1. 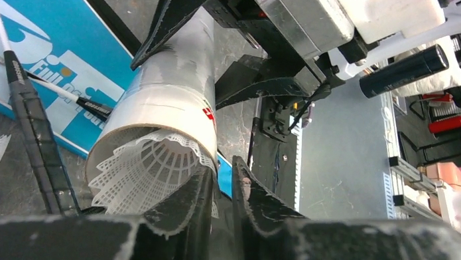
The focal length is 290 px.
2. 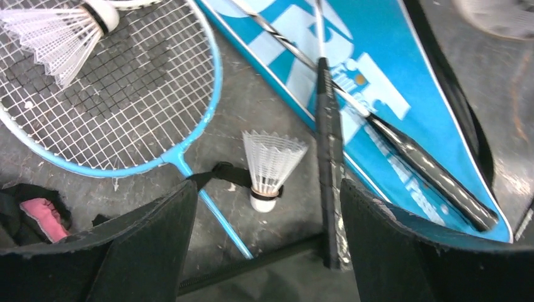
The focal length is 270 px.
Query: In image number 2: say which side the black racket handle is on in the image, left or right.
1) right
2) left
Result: 1)
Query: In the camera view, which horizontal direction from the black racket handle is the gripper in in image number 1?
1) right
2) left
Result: 1)
